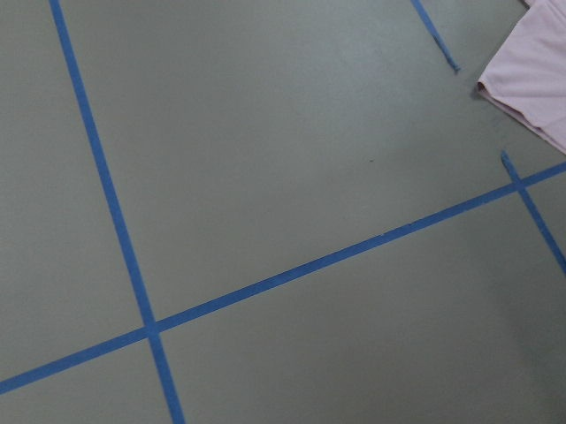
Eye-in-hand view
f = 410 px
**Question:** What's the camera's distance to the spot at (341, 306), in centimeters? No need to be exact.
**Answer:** 39 cm

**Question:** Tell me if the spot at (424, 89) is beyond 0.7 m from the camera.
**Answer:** No

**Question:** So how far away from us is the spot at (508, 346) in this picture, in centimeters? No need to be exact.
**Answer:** 39 cm

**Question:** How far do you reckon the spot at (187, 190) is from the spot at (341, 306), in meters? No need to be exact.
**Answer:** 0.19 m

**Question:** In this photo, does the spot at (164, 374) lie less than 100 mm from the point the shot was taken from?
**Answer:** No

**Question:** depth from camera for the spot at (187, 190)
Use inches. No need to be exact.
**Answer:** 16 in

